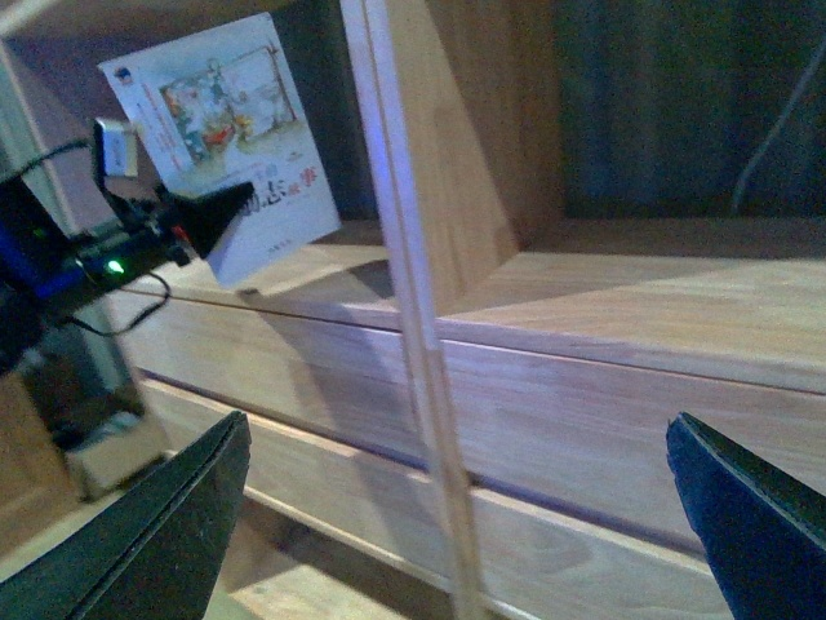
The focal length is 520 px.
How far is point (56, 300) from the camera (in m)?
0.388
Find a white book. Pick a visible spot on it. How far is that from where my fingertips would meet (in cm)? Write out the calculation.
Where the fingertips would meet: pixel (453, 431), depth ≈ 10.0 cm
White book: pixel (225, 110), depth ≈ 43.0 cm
Forward = object depth - fingertip depth = 43.0 - 10.0 = 33.0 cm
Right of the fingertips ≈ -16.6 cm
Down from the fingertips ≈ -19.5 cm
Distance = √(forward² + right² + down²) = √(33.0² + (-16.6)² + (-19.5)²) = 41.8 cm
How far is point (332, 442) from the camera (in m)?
0.609
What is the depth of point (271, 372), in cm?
60.1
